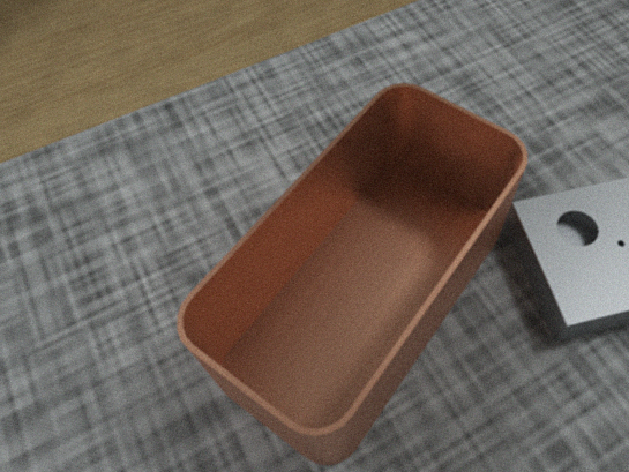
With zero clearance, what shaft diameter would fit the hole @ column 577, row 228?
0.9 inches

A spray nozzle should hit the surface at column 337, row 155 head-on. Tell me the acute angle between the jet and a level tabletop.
0 deg

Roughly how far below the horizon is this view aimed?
60 deg

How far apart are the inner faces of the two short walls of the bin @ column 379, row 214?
6.4 inches

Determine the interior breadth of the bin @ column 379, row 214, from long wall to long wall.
3.1 inches

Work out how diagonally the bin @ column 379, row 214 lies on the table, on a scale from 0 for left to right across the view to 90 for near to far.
52 deg

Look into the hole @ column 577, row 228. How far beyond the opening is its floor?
0.4 inches

